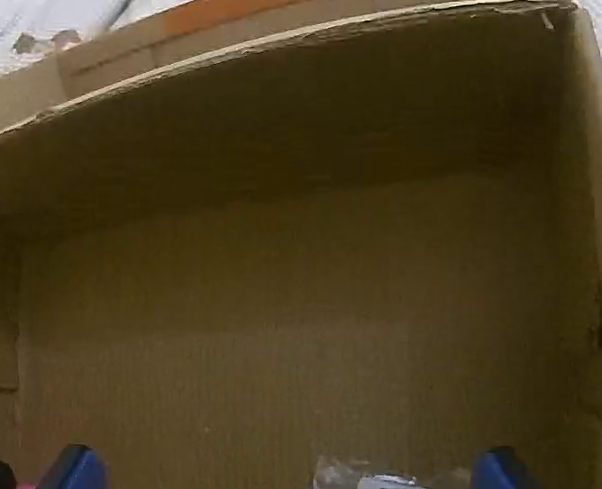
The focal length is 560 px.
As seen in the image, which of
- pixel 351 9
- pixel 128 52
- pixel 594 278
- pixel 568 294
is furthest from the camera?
pixel 128 52

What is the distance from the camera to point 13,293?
277 millimetres

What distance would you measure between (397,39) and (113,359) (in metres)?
0.196

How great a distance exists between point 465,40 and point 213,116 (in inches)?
3.15

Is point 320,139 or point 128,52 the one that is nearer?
point 320,139

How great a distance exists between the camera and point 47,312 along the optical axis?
0.272 meters

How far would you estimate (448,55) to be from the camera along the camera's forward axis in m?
0.138

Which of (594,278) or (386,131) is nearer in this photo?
(594,278)

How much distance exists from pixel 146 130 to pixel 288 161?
0.181 ft

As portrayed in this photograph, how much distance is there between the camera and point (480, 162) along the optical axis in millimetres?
205

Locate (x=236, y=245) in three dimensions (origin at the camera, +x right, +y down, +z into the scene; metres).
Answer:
(-0.028, 0.000, 0.242)

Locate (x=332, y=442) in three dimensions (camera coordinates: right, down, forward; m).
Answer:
(0.013, 0.076, 0.204)

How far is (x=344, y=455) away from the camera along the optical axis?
0.659 feet

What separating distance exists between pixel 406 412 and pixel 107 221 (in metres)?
0.163

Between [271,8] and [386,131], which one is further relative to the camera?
[271,8]

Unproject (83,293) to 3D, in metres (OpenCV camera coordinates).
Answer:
(-0.110, 0.023, 0.266)

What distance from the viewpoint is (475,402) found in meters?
0.191

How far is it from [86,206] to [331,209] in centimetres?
10.8

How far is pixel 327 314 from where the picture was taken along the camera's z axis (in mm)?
220

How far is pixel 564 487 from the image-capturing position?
0.165m

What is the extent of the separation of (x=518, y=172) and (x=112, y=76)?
25.9 cm

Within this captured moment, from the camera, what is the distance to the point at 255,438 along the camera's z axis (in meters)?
0.215

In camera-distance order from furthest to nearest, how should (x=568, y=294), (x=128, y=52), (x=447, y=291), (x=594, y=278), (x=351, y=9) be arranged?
1. (x=128, y=52)
2. (x=351, y=9)
3. (x=447, y=291)
4. (x=568, y=294)
5. (x=594, y=278)
